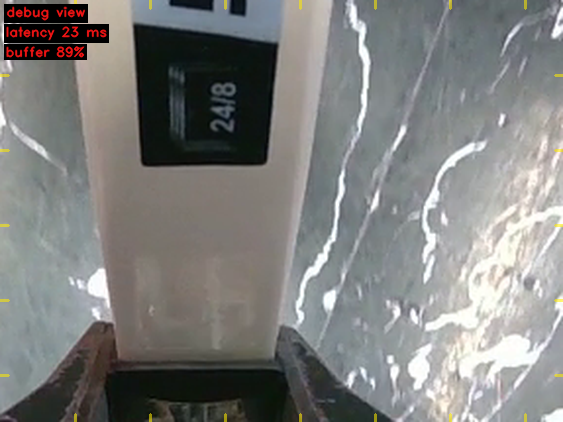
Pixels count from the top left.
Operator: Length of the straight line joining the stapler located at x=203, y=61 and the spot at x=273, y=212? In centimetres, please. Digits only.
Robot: 2.3
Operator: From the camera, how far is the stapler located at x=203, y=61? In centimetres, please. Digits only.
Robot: 8.3
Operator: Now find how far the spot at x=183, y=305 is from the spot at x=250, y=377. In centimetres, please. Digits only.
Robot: 1.6
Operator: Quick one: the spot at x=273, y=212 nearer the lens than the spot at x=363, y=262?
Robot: yes
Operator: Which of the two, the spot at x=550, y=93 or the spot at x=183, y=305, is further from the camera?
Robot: spot at x=550, y=93
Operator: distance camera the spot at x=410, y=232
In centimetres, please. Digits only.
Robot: 21.1
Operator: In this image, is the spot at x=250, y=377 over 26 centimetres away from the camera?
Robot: no
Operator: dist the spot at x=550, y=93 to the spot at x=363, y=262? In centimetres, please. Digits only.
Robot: 6.3
